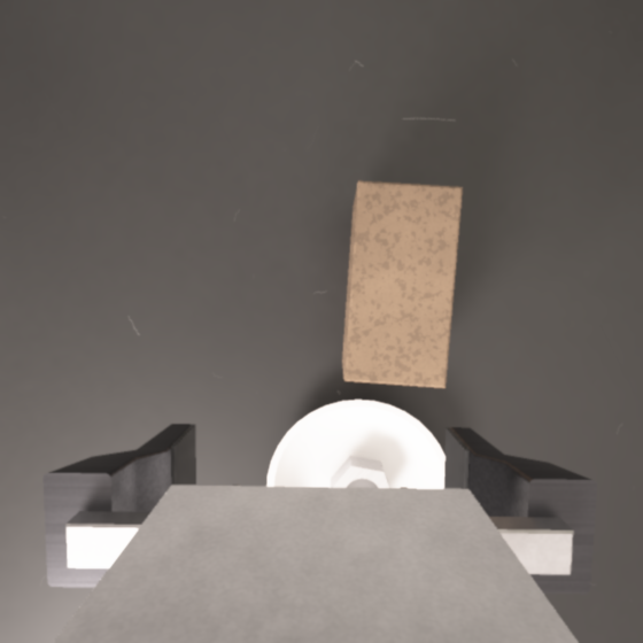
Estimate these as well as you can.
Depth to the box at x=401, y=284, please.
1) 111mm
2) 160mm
2)
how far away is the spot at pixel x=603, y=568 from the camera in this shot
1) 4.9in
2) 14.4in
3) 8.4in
3)
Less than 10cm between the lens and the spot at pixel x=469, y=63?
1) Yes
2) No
2)
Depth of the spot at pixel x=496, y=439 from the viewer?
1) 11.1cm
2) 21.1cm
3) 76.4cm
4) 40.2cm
2)
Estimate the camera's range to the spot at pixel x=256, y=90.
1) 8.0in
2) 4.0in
1)
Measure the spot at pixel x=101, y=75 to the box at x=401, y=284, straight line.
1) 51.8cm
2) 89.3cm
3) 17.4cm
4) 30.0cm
3)
